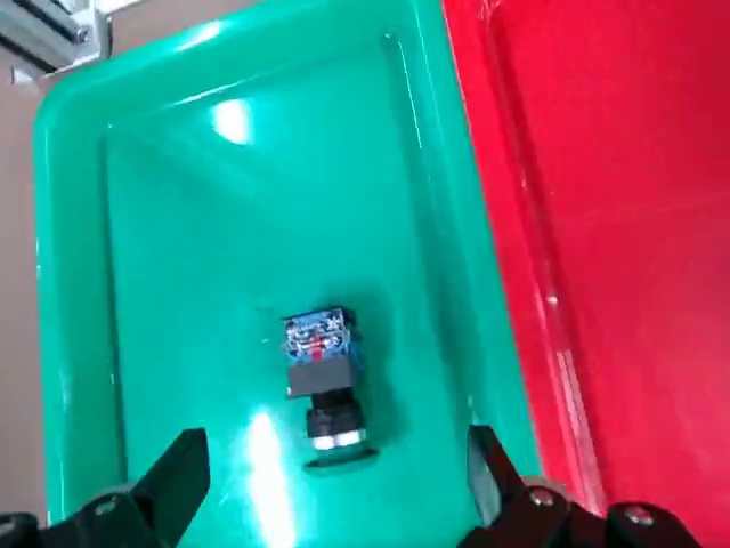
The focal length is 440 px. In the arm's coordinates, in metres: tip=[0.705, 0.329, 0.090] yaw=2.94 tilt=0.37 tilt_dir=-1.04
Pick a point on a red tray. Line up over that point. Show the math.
Red tray: at (597, 97)
Spot straight below the gripper: (389, 401)
Error right in the picture ≈ 0.112 m
Error up in the picture ≈ 0.156 m
Picture right, in the arm's axes = (cos(yaw), sin(yaw)) = (cos(2.94), sin(2.94)) = (-0.980, 0.200)
Picture up, in the arm's axes = (-sin(yaw), cos(yaw)) = (-0.200, -0.980)
Move = error right × picture right + error up × picture up = 0.112 × (-0.980, 0.200) + 0.156 × (-0.200, -0.980) = (-0.141, -0.130) m
Goal = tip + move = (0.705, 0.329) + (-0.141, -0.130) = (0.564, 0.199) m
Distance to move = √((-0.141)² + (-0.130)²) = 0.192 m
Lined up to begin with (within 0.02 m)? 0.192 ≥ 0.02, so no
